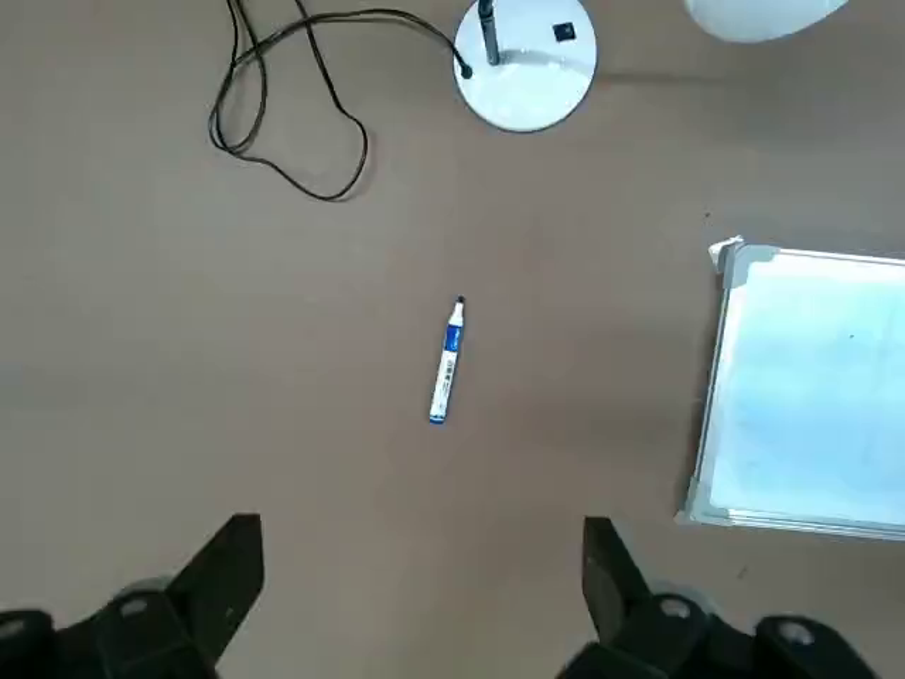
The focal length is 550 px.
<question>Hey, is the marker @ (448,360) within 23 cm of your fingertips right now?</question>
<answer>No.</answer>
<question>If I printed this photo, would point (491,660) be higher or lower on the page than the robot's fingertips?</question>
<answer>Lower.</answer>
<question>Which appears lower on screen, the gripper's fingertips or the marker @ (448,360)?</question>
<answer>The gripper's fingertips.</answer>
